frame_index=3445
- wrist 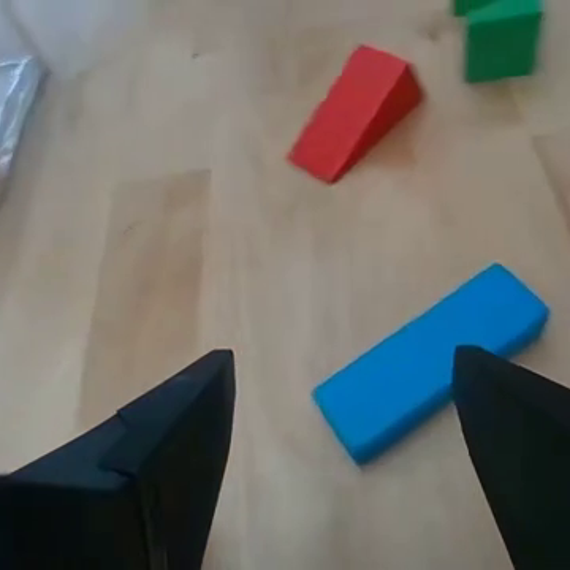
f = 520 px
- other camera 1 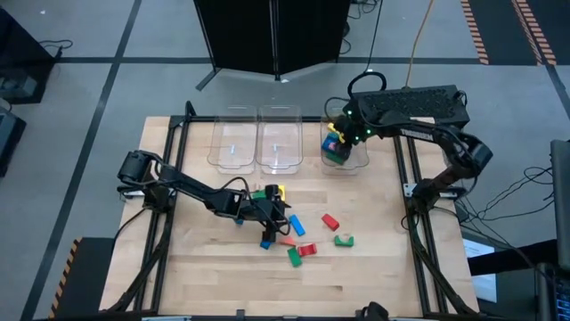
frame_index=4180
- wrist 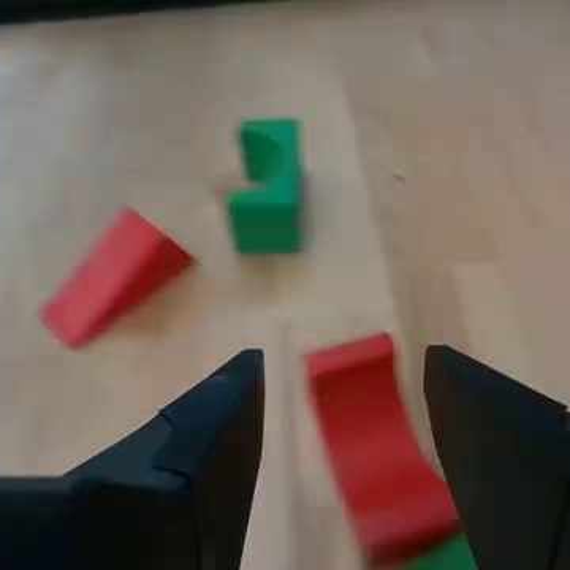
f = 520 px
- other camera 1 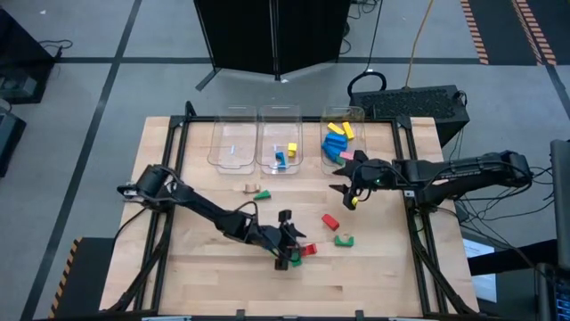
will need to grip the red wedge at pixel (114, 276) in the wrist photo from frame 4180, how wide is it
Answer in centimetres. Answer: 3.1 cm
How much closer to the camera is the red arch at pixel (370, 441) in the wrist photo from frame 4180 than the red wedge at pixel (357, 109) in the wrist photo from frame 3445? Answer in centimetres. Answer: 5.6 cm
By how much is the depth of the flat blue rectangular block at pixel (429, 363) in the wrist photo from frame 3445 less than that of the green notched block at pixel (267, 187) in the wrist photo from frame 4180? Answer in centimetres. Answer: 5.9 cm
